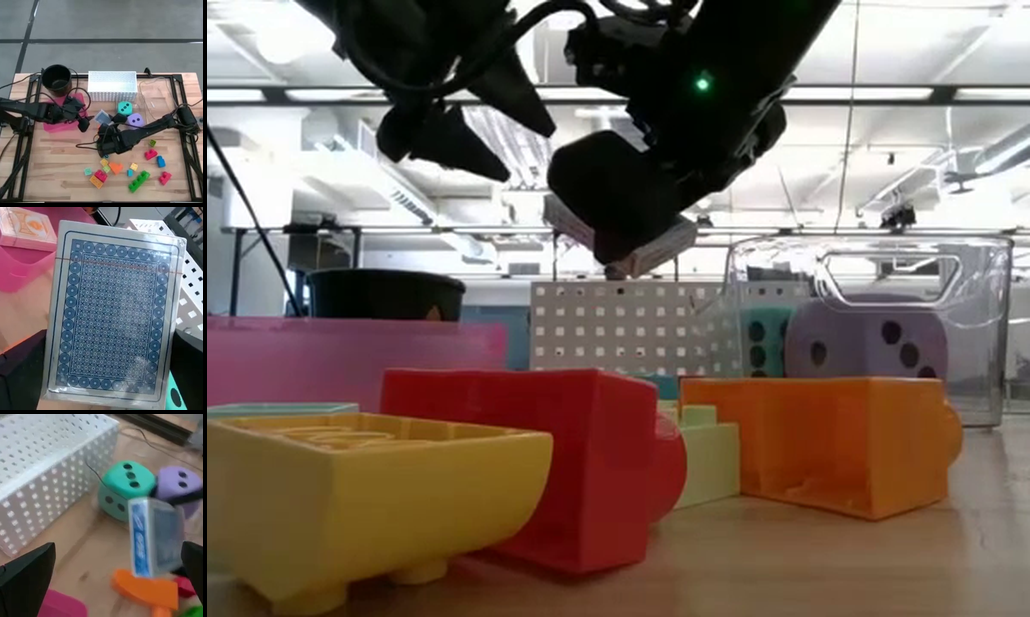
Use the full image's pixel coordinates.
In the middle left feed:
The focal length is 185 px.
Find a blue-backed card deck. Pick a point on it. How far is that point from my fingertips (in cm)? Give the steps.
Where the fingertips would meet: pixel (110, 339), depth ≈ 10.9 cm
Blue-backed card deck: pixel (114, 314), depth ≈ 9.0 cm
Forward = object depth - fingertip depth = 9.0 - 10.9 = -1.9 cm
Right of the fingertips ≈ 0.0 cm
Down from the fingertips ≈ -1.5 cm
Distance = √(forward² + right² + down²) = √((-1.9)² + 0.0² + (-1.5)²) = 2.4 cm
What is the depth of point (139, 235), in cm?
8.9
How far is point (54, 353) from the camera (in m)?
0.090
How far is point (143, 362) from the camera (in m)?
0.091
